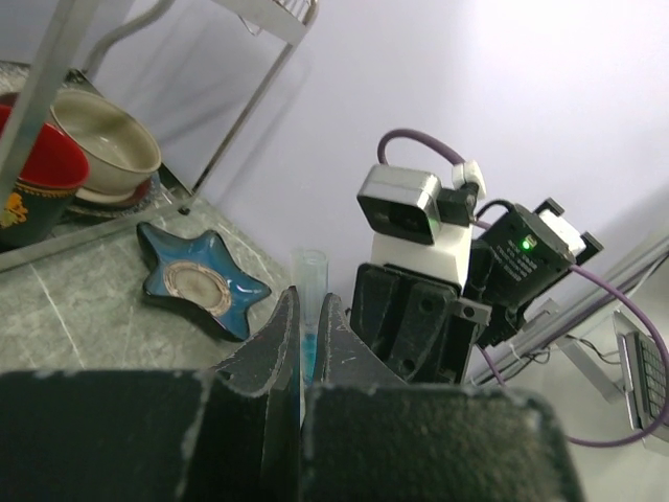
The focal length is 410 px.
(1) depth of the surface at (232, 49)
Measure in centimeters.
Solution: 76.0 cm
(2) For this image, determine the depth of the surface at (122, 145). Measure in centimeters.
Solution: 60.0 cm
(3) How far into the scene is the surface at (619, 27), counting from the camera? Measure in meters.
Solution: 0.631 m
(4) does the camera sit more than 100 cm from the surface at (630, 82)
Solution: No
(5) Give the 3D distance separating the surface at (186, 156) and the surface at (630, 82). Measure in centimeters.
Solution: 80.9 cm
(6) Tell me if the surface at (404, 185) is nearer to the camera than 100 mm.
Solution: No
